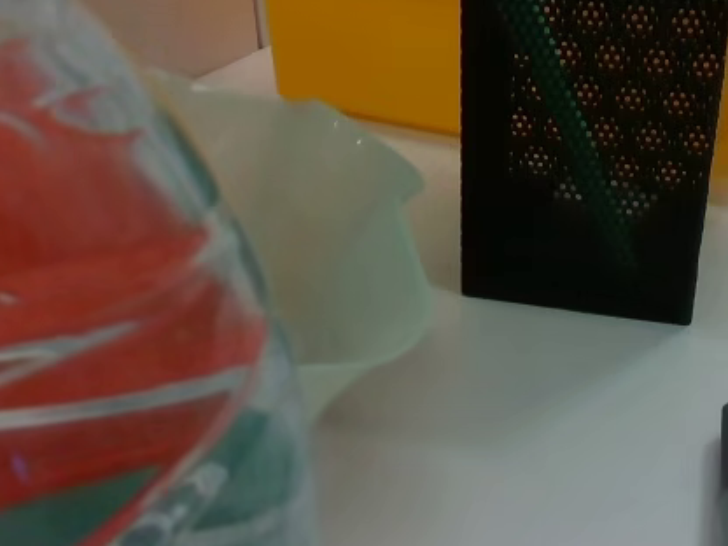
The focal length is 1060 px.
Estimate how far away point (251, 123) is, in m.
0.332
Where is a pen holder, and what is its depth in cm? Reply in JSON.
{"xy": [595, 28], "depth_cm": 28.2}
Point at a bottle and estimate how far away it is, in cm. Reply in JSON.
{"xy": [128, 497], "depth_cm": 9.7}
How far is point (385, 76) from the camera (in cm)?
43.2
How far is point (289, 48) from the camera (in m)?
0.445
